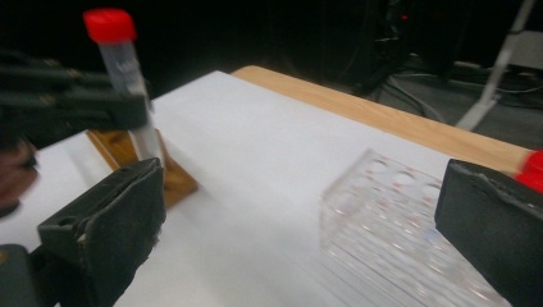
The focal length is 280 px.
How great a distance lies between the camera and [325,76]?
5.230 feet

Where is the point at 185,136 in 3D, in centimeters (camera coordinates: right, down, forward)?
(-13.6, -2.7, 44.0)

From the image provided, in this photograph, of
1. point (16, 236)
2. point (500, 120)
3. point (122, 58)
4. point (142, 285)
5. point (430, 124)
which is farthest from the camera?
point (500, 120)

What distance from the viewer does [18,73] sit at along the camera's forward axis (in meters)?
0.17

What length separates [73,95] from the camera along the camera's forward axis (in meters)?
0.15

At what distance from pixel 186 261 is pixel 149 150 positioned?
0.14m

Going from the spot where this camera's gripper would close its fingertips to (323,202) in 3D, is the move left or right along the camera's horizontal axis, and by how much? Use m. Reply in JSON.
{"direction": "right", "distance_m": 0.033}

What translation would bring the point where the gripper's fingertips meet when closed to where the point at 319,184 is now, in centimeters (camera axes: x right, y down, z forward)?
(4.9, 3.1, 21.8)

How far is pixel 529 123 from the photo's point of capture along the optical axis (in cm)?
132.0

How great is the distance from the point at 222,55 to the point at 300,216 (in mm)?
1285

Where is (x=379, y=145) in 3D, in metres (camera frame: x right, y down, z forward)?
(0.147, -0.011, 0.375)

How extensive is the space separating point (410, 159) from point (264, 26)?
1.37 m

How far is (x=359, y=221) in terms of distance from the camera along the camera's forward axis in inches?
8.16

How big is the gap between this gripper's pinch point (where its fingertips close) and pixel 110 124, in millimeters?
116

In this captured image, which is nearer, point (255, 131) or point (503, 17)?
point (255, 131)

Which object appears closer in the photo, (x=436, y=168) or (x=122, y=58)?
(x=122, y=58)

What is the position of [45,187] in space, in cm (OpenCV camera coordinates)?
(-30.9, 4.7, 37.8)

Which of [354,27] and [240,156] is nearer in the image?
[240,156]

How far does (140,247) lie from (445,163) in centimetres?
36.0

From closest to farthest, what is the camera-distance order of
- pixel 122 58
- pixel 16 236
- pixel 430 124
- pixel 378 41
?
pixel 122 58 → pixel 16 236 → pixel 430 124 → pixel 378 41

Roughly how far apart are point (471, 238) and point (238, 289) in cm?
21.2

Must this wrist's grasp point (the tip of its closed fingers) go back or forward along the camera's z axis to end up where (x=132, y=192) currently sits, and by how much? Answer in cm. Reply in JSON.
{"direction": "back", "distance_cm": 4.1}

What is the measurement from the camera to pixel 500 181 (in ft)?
0.23

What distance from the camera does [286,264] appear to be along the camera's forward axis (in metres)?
0.26

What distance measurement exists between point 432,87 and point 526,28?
48.5cm

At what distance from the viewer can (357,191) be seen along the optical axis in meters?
0.23

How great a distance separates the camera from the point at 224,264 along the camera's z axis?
26.5 cm
